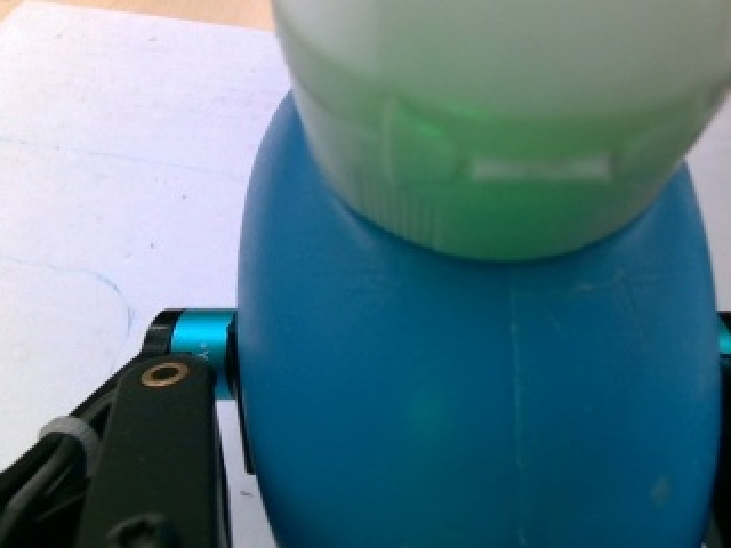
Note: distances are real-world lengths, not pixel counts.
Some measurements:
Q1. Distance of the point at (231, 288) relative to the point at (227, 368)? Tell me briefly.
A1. Best guess: 15.4 centimetres.

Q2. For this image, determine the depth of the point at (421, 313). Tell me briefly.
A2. 6.5 centimetres from the camera.

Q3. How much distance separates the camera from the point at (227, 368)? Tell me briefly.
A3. It's about 9.0 centimetres away.

